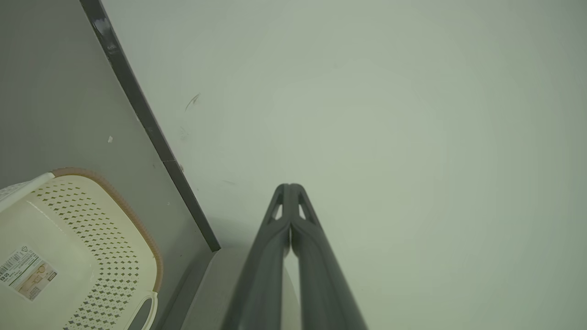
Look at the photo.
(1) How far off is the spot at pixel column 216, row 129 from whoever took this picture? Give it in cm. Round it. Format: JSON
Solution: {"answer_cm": 59}
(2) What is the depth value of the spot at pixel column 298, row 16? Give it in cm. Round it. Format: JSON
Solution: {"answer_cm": 44}
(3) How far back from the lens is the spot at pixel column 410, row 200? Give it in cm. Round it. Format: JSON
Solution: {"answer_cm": 63}
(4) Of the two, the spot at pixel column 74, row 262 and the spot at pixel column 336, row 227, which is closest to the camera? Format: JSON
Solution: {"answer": "spot at pixel column 74, row 262"}
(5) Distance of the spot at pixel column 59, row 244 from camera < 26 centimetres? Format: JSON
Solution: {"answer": false}
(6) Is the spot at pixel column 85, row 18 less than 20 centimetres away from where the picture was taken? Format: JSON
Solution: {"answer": false}
